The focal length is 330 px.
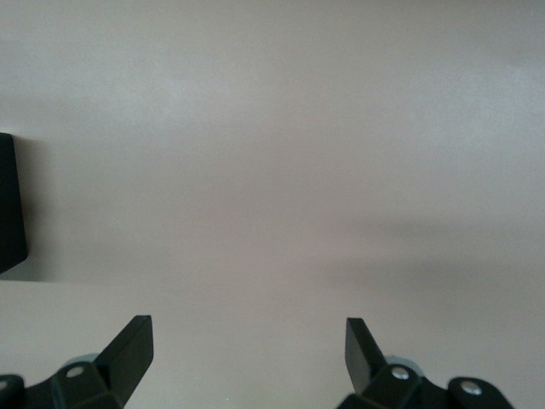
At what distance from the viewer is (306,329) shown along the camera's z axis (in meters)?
0.58

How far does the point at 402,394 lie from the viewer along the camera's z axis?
9.5 centimetres

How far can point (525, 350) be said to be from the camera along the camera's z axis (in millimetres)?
577

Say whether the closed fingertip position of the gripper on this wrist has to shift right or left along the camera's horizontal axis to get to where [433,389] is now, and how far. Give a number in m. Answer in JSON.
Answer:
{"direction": "right", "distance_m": 0.062}

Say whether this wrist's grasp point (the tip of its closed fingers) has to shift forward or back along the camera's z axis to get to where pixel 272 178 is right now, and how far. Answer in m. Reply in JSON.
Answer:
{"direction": "forward", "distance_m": 0.374}

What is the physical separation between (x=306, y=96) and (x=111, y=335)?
545 mm

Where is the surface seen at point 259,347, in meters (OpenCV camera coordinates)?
(-0.028, 0.256, 0.595)

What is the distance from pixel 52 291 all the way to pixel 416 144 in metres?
0.68

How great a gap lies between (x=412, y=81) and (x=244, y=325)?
49.1cm

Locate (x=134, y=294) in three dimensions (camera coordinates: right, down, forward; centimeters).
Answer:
(-24.9, 15.8, 58.4)

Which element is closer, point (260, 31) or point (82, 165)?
point (260, 31)

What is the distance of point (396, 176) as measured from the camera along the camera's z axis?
1.742 feet

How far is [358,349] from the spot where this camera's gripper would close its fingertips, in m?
0.06

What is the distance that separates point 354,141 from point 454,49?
198 millimetres

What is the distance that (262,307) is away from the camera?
580mm

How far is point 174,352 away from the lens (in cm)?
60.3

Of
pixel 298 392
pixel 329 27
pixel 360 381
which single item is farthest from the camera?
pixel 298 392

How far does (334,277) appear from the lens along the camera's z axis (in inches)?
22.26

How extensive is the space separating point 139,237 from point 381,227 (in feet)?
1.35

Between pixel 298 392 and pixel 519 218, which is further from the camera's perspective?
pixel 298 392

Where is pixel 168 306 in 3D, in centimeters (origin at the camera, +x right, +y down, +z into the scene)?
(-19.0, 17.9, 58.6)

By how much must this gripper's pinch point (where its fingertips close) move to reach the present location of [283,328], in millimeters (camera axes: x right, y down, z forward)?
(27, 159, 423)

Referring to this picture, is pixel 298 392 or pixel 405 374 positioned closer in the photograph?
pixel 405 374

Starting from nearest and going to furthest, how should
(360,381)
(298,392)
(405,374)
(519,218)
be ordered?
(405,374) → (360,381) → (519,218) → (298,392)

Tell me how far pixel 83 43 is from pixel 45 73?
80 mm

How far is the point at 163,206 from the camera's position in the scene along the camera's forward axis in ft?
1.81

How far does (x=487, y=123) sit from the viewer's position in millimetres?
510
